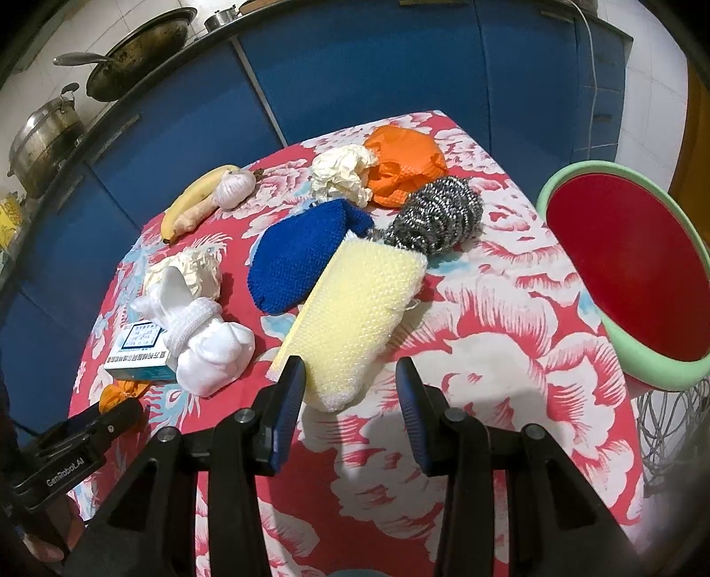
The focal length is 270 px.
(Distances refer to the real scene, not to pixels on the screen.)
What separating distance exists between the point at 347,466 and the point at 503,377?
85 mm

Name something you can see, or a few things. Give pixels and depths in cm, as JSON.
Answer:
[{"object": "blue knitted cloth", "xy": [301, 253], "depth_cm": 16.4}, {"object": "orange cloth", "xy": [404, 160], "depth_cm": 17.8}, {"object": "yellow sponge", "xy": [355, 310], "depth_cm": 12.3}, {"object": "steel scourer", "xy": [436, 212], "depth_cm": 14.0}]

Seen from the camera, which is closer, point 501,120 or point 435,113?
point 435,113

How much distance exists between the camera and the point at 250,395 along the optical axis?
14.4 cm

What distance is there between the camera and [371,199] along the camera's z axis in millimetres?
209

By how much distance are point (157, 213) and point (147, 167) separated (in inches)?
4.32

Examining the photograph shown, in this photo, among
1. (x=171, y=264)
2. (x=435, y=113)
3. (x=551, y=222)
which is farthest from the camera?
(x=435, y=113)

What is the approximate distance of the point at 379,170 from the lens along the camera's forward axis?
7.72 inches

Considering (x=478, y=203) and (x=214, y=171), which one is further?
(x=214, y=171)

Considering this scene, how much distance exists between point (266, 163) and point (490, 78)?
0.516 m

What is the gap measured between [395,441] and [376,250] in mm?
90

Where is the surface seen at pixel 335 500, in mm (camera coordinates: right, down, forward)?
(-8, 96, 100)

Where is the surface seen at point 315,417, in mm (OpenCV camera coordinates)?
(-19, 63, 128)

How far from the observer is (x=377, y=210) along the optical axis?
0.669 ft

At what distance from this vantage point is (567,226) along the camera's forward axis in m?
0.240

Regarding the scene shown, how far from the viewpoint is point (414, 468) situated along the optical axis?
0.330 feet

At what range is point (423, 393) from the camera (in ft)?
0.297

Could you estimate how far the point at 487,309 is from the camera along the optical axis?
13.4 centimetres
